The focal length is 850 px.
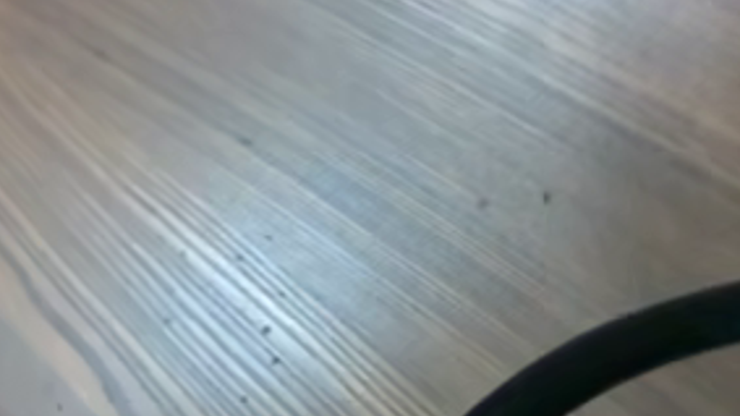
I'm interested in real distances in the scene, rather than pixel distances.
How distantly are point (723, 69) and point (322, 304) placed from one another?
17.2cm

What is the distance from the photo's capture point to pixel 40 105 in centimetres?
43.9

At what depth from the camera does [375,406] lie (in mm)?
330

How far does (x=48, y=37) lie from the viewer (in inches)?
16.80

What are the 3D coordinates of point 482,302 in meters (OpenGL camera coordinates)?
(0.039, -0.033, -0.296)

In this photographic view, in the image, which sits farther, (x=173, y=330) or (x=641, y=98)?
(x=173, y=330)

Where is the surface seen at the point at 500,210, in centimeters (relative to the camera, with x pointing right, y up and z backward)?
(4.4, -0.1, -28.9)

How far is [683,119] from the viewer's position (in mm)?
250

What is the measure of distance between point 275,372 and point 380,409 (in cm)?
5.6

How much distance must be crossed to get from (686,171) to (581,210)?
0.035 metres

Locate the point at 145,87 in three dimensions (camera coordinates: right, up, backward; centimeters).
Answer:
(-10.1, 5.4, -38.9)

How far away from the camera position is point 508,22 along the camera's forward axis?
11.01 inches

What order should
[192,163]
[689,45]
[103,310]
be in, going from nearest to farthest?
[689,45] → [192,163] → [103,310]

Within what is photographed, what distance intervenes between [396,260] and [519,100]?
0.248ft

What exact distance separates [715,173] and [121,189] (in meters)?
0.272

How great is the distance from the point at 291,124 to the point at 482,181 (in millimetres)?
88

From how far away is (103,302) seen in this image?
1.407 ft

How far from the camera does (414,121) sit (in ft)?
1.000

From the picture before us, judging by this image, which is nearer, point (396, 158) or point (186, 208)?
point (396, 158)

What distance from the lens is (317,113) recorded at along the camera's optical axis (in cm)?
33.1

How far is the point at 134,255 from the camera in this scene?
0.408m

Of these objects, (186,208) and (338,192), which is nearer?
(338,192)

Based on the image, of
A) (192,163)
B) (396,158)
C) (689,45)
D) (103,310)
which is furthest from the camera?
(103,310)
